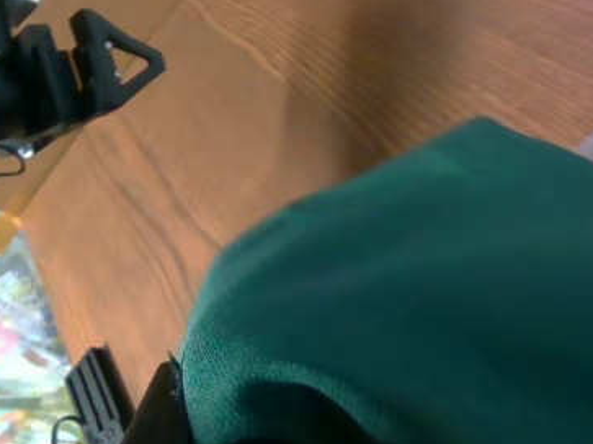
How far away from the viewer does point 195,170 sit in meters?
0.645

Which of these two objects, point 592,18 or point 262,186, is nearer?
point 592,18

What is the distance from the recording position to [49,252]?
767mm

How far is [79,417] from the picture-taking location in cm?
59.1

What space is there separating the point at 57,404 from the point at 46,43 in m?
1.165

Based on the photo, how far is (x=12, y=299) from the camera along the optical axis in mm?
966

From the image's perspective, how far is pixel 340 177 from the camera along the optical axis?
531 mm

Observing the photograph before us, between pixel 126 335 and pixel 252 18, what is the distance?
1.412 feet

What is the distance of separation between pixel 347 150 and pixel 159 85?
1.132ft

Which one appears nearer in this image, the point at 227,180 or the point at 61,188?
the point at 227,180

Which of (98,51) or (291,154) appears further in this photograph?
(291,154)

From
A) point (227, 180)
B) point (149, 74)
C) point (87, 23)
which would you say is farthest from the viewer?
point (227, 180)

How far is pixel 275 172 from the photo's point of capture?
576mm

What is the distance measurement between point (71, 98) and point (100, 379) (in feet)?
1.296

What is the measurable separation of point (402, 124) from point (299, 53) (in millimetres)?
171

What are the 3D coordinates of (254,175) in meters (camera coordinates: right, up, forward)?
(-0.049, 0.052, 0.591)

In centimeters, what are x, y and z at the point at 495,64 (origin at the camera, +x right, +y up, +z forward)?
(16.8, 13.6, 48.3)

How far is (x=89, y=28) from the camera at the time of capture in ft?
1.025

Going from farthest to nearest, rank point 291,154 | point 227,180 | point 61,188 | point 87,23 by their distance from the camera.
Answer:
point 61,188 > point 227,180 > point 291,154 > point 87,23

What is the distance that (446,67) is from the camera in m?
0.508

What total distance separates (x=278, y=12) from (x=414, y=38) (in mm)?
196

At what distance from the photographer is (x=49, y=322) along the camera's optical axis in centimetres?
106.0

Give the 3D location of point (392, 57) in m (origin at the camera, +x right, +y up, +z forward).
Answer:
(0.093, 0.162, 0.541)
